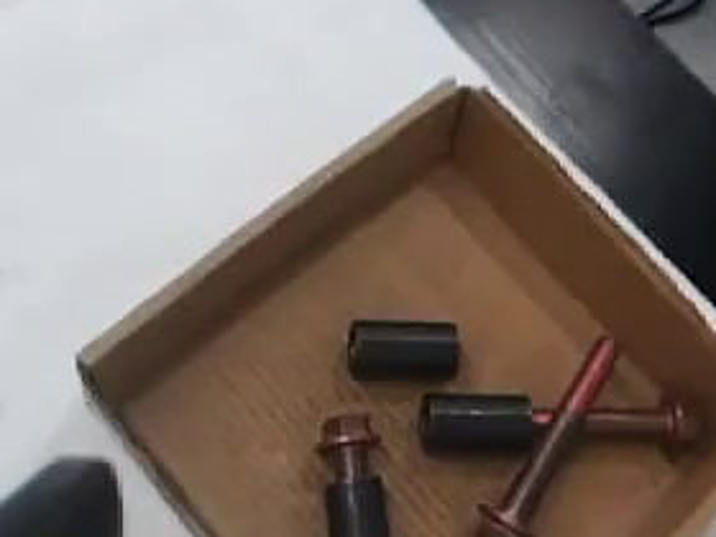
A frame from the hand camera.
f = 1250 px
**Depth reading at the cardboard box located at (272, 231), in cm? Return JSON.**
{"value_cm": 39.6}

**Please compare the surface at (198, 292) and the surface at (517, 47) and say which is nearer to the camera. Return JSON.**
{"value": "surface at (198, 292)"}

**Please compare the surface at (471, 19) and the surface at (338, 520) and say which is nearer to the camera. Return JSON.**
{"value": "surface at (338, 520)"}

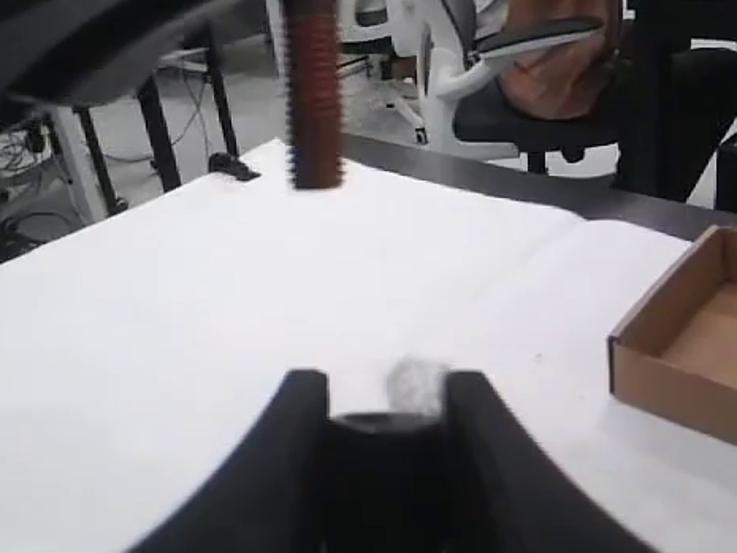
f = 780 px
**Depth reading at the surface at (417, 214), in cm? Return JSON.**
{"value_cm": 70.8}

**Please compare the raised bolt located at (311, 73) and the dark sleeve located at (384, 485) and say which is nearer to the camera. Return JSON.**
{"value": "dark sleeve"}

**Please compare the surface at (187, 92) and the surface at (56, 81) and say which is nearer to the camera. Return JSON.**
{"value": "surface at (56, 81)"}

